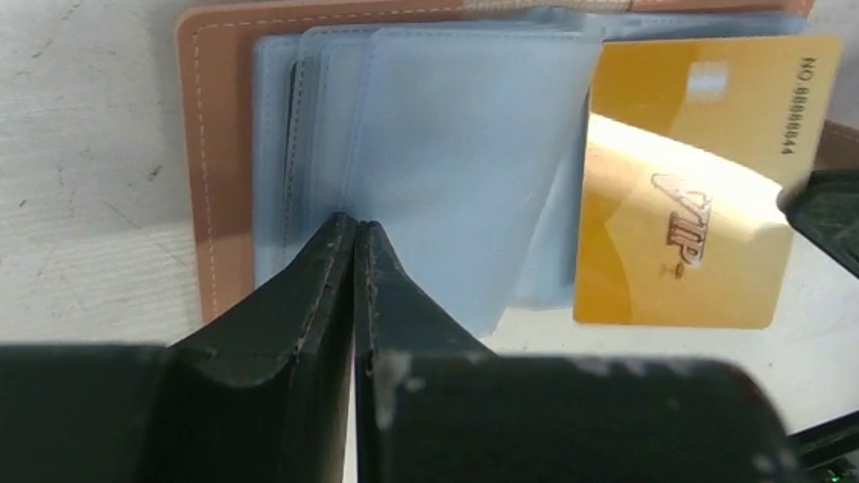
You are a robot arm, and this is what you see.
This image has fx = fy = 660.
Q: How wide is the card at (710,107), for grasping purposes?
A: I'd estimate 2.1 inches.
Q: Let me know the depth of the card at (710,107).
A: Approximately 6.1 inches.
